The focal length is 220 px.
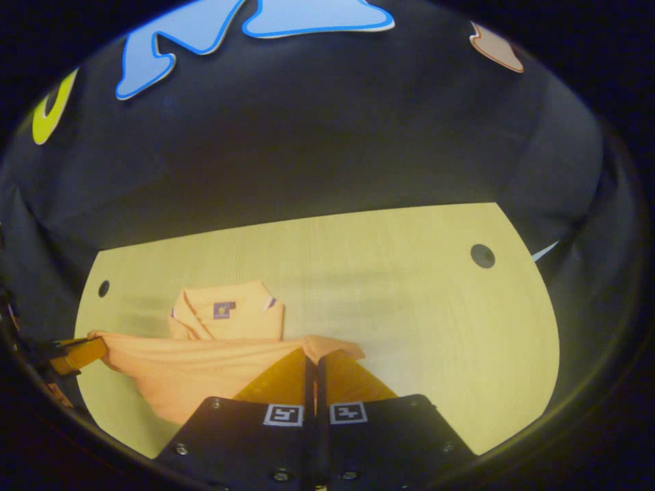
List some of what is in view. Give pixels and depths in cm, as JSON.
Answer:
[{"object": "shirt", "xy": [230, 318], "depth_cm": 28.6}]

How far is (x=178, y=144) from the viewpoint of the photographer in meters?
0.21

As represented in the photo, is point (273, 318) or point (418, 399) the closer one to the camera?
point (418, 399)

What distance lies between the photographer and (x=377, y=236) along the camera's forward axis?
0.37 metres

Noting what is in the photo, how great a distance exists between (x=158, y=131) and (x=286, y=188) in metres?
0.23

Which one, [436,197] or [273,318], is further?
[436,197]

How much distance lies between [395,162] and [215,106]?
0.26 m

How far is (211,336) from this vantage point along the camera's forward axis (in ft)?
0.86

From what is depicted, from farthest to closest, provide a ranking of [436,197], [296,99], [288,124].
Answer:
1. [436,197]
2. [288,124]
3. [296,99]

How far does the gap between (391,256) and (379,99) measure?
0.26 metres

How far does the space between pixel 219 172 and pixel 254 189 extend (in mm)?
66

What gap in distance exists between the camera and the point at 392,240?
1.195 ft

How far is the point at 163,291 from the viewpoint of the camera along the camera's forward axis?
323 mm

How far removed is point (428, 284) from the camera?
301 mm

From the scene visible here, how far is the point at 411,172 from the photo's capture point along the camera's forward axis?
319mm

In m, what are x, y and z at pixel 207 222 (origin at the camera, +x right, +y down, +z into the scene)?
(-0.234, -0.052, 0.380)

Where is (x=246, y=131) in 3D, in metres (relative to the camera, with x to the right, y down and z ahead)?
(-0.098, -0.163, 0.226)

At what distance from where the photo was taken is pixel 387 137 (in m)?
0.26
